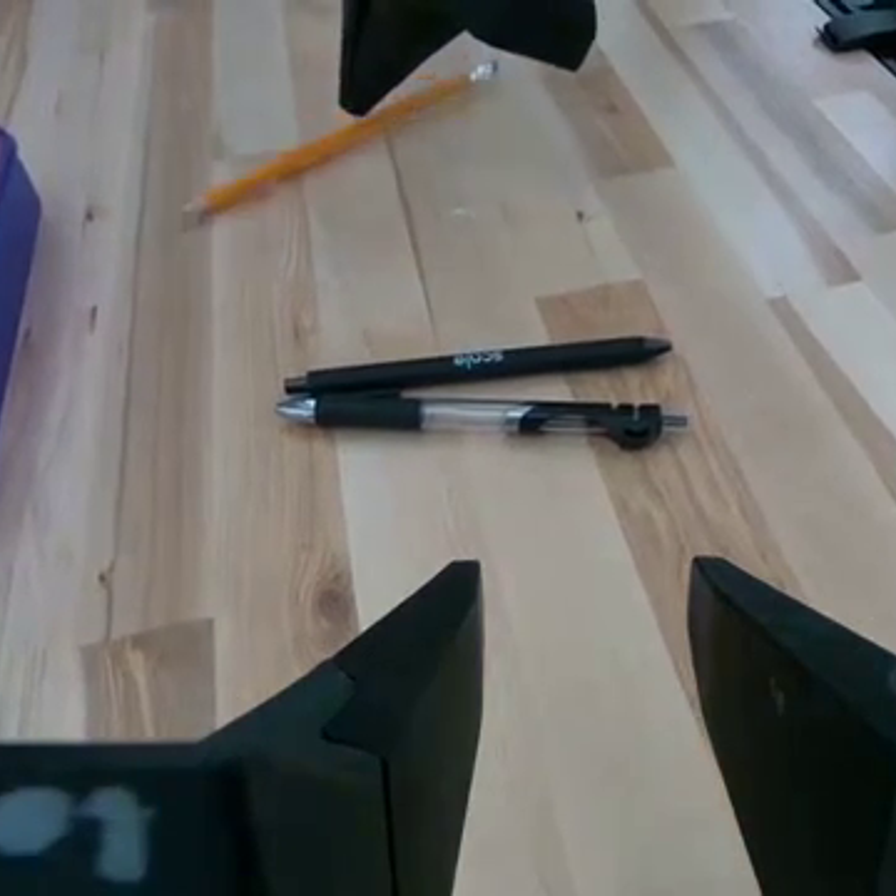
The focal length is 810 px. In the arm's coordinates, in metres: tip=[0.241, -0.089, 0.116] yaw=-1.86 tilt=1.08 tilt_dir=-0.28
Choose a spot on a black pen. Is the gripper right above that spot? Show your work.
Black pen: at (606, 352)
Spot straight below the gripper: (571, 864)
Offset right in the image ~ 0.018 m
Offset up in the image ~ 0.173 m
Image right, in the arm's axes = (cos(yaw), sin(yaw)) = (cos(-1.86), sin(-1.86)) = (-0.285, -0.958)
Image up, in the arm's axes = (-sin(yaw), cos(yaw)) = (0.958, -0.285)
Move = offset right * image right + offset up * image up = 0.018 * (-0.285, -0.958) + 0.173 * (0.958, -0.285) = (0.161, -0.067) m
New position = tip + move = (0.241, -0.089) + (0.161, -0.067) = (0.402, -0.156) m
Distance to move = sqrt(0.161**2 + (-0.067)**2) = 0.174 m
Lined up (within 0.02 m)? 0.174 >= 0.02, so no
